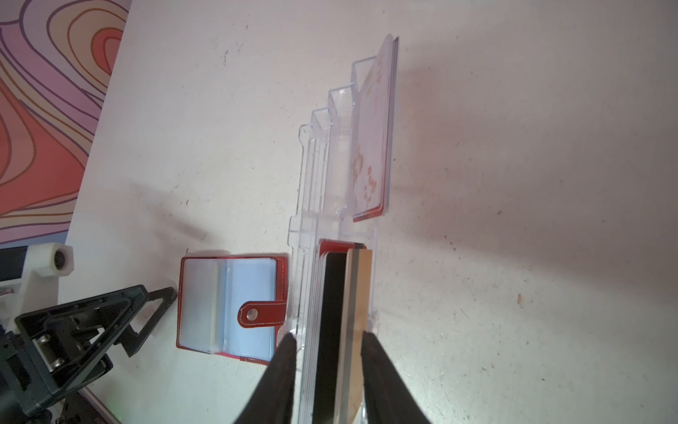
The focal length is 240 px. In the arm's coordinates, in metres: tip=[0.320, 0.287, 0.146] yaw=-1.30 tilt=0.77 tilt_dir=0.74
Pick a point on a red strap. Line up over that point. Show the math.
Red strap: pixel (269, 315)
Where the gripper would land: (381, 299)
Gap right in the picture: about -0.097 m
Gap up in the picture: about -0.014 m
Picture right, in the arm's axes = (cos(yaw), sin(yaw)) = (cos(-1.30), sin(-1.30)) = (0.267, -0.964)
Picture up, in the arm's axes = (-sin(yaw), cos(yaw)) = (0.964, 0.267)
Move = gap right * picture right + gap up * picture up = -0.097 * (0.267, -0.964) + (-0.014) * (0.964, 0.267) = (-0.039, 0.090) m
Goal = tip + move = (0.320, 0.287) + (-0.039, 0.090) = (0.281, 0.377) m
Length of the move = sqrt((-0.039)^2 + 0.090^2) = 0.098 m
Lined up before moving (within 0.02 m)? 0.098 >= 0.02, so no
